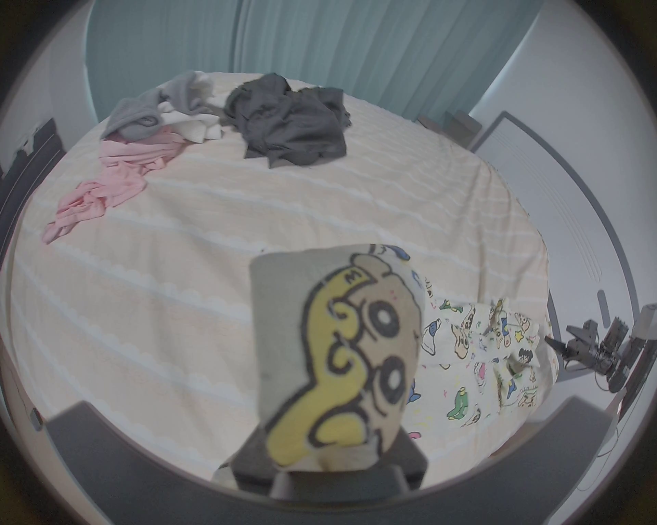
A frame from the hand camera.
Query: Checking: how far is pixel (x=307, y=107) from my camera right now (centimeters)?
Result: 28.2 cm
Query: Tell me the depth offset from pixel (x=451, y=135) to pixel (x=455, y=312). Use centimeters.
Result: -81.4 cm
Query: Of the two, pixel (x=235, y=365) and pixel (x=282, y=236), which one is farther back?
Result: pixel (x=282, y=236)
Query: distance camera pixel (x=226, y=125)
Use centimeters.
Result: 30.4 cm
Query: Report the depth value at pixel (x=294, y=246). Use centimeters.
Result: 21.6 cm
